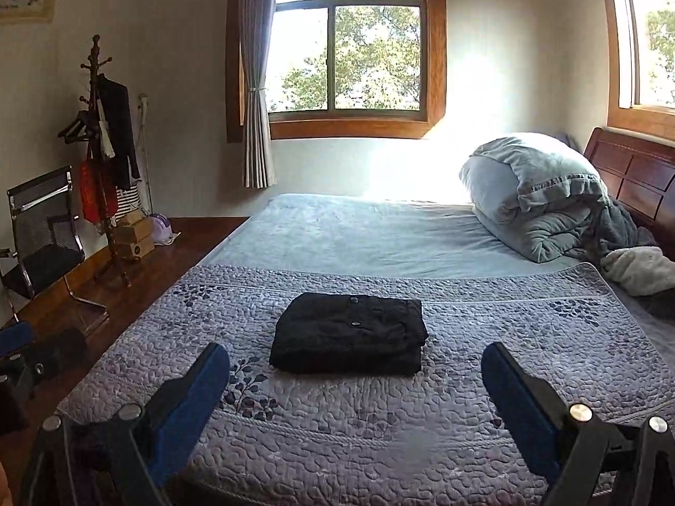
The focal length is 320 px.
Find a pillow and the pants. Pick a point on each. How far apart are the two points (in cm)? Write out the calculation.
Pillow: pixel (526, 184), depth ≈ 109.3 cm
Pants: pixel (349, 332), depth ≈ 67.1 cm
Difference across the image ≈ 82.0 cm
Depth difference = 109.3 − 67.1 = 42.2 cm
Straight-line distance = √(difference across the image² + depth difference²) = √(82.0² + 42.2²) = 92.2 cm
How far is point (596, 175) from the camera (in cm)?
100.5
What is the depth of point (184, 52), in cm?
193.6
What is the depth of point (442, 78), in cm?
197.9
